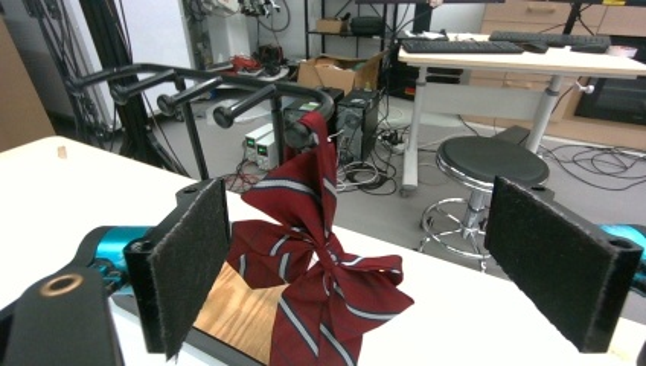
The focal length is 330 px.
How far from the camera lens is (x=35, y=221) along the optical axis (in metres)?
0.40

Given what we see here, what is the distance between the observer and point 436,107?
5.459 ft

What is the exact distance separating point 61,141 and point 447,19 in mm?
2411

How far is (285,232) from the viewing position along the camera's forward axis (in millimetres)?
206

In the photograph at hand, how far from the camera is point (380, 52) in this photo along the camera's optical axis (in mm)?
2714

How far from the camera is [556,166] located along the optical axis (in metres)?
1.86

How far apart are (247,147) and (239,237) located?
62.06 inches

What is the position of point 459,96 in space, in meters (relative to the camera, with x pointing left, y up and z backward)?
(-0.662, 0.415, -1.599)

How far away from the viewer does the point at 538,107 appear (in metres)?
1.52

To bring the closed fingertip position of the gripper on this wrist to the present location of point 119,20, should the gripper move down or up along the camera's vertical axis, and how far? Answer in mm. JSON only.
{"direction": "up", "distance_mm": 564}

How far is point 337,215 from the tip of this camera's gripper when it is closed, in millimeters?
1375

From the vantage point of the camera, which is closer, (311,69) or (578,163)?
(578,163)

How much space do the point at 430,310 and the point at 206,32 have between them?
2.96 metres

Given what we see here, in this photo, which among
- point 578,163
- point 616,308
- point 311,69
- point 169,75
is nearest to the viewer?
point 616,308

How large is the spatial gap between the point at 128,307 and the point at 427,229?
1.15 metres

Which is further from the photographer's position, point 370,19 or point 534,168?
point 370,19

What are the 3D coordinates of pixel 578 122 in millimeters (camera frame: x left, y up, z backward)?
(-1594, 373, -2050)

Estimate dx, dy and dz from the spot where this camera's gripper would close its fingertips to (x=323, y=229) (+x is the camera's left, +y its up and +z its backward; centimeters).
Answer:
(0.8, -2.1, -8.1)

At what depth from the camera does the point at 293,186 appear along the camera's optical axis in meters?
0.18

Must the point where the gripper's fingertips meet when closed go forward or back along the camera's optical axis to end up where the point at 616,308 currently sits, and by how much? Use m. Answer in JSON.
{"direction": "back", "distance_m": 0.047}

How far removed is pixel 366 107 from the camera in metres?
1.63

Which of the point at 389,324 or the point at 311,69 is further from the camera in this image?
the point at 311,69

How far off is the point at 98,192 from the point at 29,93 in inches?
61.91

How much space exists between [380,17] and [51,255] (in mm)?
2676

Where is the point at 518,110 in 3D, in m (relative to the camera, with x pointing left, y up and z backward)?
(-0.943, 0.347, -1.584)

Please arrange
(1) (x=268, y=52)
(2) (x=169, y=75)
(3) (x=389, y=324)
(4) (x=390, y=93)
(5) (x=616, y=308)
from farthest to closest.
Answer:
(1) (x=268, y=52) → (4) (x=390, y=93) → (3) (x=389, y=324) → (2) (x=169, y=75) → (5) (x=616, y=308)

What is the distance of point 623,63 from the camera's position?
112.7cm
